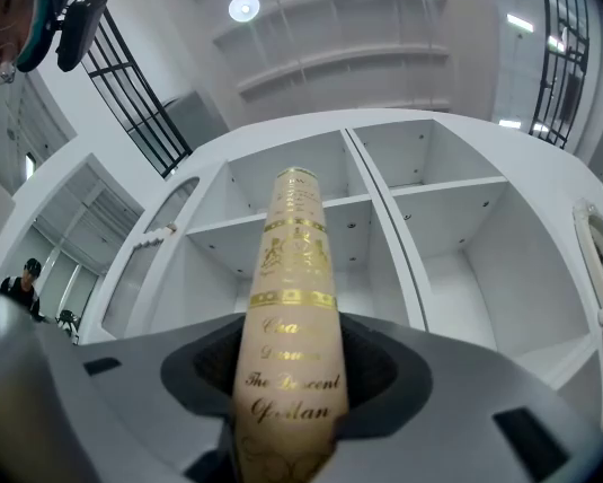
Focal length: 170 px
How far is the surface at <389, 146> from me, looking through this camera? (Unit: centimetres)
45.0 centimetres or so.
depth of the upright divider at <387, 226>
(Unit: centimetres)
It's roughly 21.7 centimetres from the lens.
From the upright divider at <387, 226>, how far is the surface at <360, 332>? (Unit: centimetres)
My estimate is 17.4 centimetres.
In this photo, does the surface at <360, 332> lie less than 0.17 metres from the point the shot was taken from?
yes
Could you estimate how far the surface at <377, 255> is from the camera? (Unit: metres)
Depth: 0.283 metres.
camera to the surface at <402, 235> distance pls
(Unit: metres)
The camera is 0.203 metres from the surface at <402, 235>.
